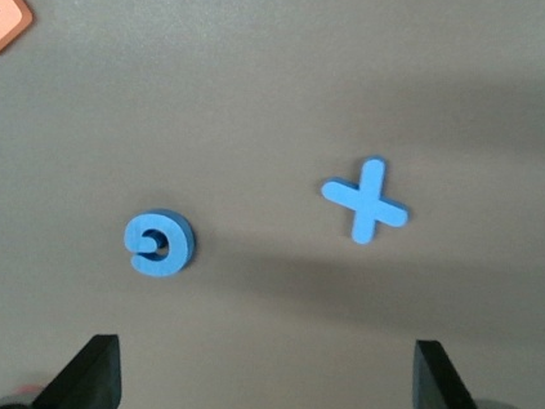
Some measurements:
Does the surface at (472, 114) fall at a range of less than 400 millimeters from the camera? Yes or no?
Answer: Yes.
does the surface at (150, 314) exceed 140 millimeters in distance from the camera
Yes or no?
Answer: Yes.
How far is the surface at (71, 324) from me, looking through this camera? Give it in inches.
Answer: 10.6 inches.
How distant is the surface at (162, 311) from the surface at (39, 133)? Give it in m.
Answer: 0.105 meters.
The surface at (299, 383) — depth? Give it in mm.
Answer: 254 millimeters.
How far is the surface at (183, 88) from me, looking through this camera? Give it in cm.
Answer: 22.2 centimeters.
